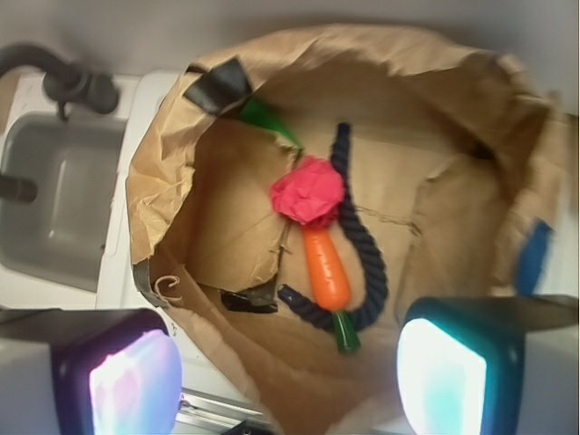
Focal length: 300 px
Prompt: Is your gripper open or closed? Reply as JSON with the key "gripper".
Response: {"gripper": "open"}

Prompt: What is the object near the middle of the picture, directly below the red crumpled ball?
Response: An orange toy carrot

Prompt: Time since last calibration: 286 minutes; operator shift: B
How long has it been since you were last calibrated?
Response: 286 minutes

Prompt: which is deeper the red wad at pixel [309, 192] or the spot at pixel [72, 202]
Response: The spot at pixel [72, 202]

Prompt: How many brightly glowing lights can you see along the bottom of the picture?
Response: There are two glowing lights.

